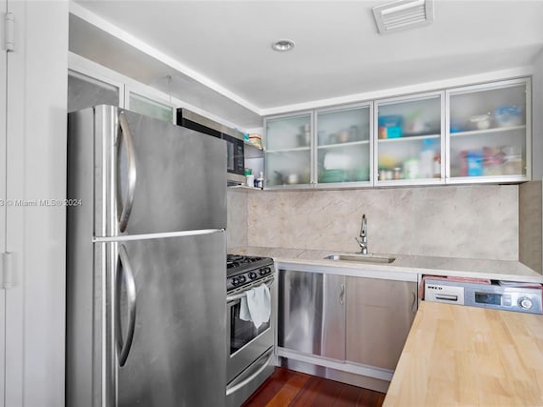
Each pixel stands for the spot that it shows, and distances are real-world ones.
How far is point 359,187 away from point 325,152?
1.42ft

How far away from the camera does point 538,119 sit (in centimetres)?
213

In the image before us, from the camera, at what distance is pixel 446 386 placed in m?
0.84

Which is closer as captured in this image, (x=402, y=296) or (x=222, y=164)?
(x=222, y=164)

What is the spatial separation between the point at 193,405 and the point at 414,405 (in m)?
1.25

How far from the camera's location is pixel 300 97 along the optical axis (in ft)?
9.35

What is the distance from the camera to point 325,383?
2509 mm

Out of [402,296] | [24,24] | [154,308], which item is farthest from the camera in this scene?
[402,296]

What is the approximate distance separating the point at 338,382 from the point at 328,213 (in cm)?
143

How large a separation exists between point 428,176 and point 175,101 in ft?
6.62

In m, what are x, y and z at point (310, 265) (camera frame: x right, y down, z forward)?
(0.31, 0.49, 2.59)

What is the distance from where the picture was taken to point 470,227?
2.64 meters

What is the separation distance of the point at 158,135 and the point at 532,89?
8.00ft

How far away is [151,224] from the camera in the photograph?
137cm

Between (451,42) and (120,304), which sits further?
(451,42)

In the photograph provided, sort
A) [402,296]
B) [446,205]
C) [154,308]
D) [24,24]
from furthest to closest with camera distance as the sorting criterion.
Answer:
[446,205]
[402,296]
[154,308]
[24,24]

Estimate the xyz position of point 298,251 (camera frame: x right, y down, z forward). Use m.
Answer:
(0.25, 0.46, 3.14)

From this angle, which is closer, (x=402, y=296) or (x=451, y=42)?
(x=451, y=42)

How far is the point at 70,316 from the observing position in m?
1.26

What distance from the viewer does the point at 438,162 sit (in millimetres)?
2494

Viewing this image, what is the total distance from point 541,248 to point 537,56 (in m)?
1.21

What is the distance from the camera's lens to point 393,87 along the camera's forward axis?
2.62 m

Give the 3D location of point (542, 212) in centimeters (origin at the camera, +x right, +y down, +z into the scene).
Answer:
(165, 5, 203)
